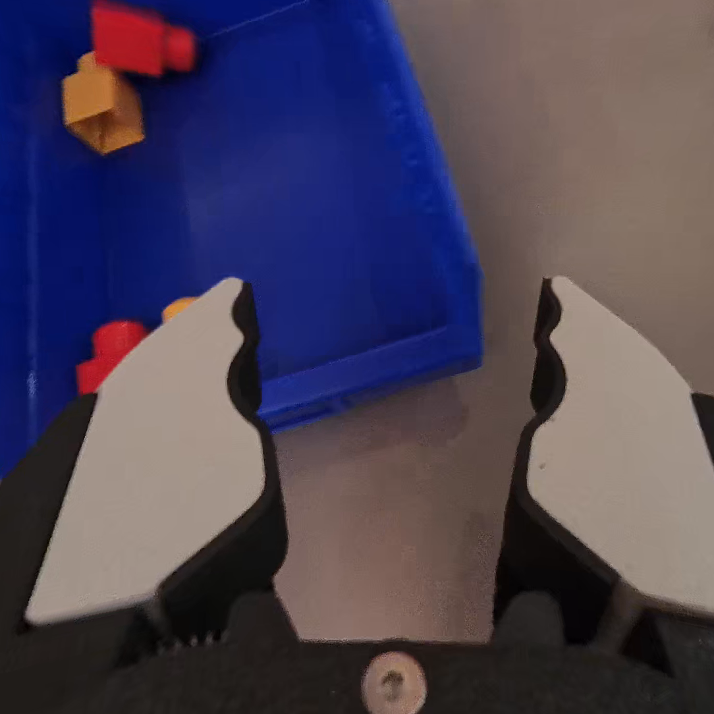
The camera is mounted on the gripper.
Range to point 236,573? 0.073 metres
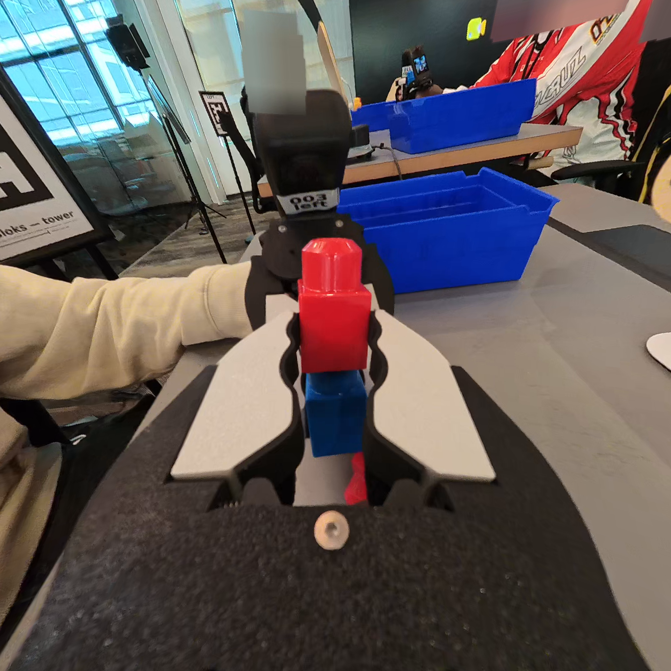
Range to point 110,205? 3.836 metres
